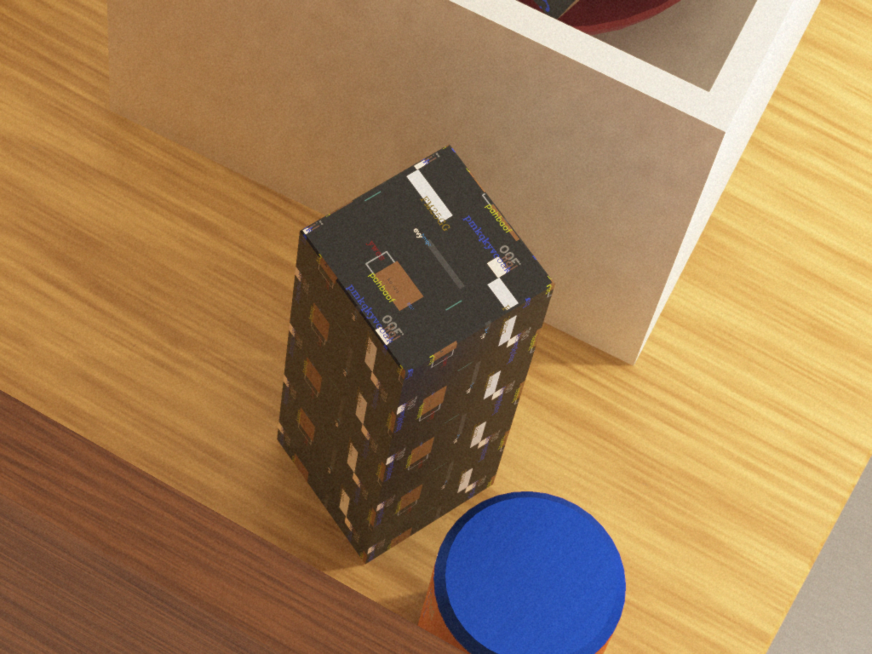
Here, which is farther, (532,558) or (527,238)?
(527,238)

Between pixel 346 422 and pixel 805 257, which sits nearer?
pixel 346 422

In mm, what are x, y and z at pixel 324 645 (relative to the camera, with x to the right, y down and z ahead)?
(-23, 67, 599)

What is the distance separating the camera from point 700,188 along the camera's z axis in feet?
3.582

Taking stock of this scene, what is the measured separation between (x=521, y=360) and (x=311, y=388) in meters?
0.092

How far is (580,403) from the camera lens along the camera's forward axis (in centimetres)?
123.9

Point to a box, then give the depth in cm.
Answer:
[408, 350], 101.6 cm

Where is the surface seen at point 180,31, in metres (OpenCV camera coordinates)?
(-0.106, -0.122, 1.180)

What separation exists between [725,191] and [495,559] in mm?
271

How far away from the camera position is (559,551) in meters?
1.093

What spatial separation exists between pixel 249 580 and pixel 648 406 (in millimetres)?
652

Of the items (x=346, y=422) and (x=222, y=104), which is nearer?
(x=346, y=422)

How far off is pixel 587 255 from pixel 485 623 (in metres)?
0.180

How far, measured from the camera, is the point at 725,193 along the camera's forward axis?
1.287 metres

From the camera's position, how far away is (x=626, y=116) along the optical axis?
42.19 inches

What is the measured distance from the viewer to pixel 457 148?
115.5cm

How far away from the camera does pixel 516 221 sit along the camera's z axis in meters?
1.185

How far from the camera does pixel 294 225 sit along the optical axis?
1261 millimetres
